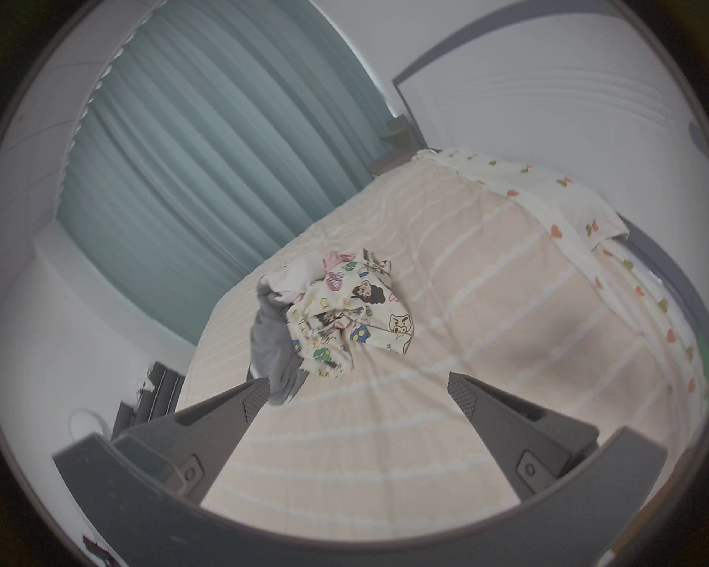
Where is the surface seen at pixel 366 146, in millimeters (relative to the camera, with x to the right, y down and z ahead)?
(93, -1009, 1224)

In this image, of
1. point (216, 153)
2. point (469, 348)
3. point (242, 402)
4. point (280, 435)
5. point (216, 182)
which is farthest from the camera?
point (216, 182)

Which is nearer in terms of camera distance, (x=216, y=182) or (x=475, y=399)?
(x=475, y=399)

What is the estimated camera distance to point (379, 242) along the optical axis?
0.578 meters

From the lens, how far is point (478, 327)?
0.840ft

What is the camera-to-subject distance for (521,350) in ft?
0.671

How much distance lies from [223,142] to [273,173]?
0.431 meters

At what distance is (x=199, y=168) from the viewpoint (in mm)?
1010

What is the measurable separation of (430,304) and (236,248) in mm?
1631

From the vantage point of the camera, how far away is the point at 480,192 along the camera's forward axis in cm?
32.3

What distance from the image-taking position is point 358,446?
0.844 ft

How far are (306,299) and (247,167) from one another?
1247 millimetres

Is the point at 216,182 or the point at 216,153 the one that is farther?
the point at 216,182

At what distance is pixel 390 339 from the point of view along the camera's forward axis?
356 mm

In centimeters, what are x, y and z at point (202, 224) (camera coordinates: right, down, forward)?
(-122.8, -47.5, 126.0)

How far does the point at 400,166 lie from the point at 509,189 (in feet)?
2.829

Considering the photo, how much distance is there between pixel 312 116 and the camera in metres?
1.008

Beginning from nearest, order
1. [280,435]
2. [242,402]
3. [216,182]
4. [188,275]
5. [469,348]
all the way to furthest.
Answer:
[242,402] → [469,348] → [280,435] → [216,182] → [188,275]

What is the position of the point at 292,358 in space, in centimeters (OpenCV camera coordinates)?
(-14.6, 17.8, 42.1)

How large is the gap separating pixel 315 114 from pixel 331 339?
140.2cm

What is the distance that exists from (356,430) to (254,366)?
0.339 m

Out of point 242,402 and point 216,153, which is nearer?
point 242,402

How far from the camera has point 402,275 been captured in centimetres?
44.3
